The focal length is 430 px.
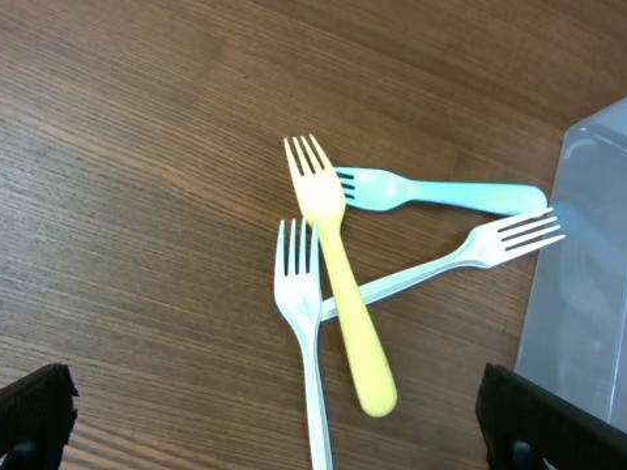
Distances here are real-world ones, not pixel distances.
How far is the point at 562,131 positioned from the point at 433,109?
0.342ft

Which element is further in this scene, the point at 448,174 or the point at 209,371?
the point at 448,174

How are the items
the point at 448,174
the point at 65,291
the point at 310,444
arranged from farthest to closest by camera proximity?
the point at 448,174
the point at 310,444
the point at 65,291

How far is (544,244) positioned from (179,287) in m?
0.23

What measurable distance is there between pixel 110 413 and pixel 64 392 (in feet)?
0.42

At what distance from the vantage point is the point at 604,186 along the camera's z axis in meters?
0.27

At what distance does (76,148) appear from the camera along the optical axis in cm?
21.5

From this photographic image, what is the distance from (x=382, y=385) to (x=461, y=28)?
0.25 m

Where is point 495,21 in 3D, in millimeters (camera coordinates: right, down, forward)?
(132, -155, 319)

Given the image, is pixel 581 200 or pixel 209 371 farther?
pixel 581 200

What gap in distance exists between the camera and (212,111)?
24.2 centimetres

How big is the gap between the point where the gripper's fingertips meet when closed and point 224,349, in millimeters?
133

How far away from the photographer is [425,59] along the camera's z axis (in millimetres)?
294

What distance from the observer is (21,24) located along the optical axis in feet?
0.71

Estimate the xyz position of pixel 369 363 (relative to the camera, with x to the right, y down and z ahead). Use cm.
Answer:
(2.9, 6.9, 23.0)

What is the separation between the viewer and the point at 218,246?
229 mm

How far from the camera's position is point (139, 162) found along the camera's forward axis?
0.734ft

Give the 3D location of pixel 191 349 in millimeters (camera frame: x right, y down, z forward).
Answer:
(-63, 59, 215)

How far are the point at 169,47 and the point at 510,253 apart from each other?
0.796 feet

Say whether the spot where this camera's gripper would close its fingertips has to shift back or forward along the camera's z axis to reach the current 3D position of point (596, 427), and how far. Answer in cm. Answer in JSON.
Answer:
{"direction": "back", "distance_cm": 2.6}

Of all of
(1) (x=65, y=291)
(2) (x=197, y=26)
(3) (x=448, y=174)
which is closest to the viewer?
(1) (x=65, y=291)

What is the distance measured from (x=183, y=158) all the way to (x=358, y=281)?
12.2 cm

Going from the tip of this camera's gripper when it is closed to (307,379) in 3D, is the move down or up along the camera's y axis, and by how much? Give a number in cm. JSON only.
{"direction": "down", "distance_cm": 4.3}

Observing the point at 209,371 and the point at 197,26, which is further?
the point at 197,26

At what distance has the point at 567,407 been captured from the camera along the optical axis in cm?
7.5

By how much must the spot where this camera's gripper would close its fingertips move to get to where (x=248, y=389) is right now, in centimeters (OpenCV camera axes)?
(-2.5, 4.7, 12.5)

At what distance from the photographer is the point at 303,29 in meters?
0.27
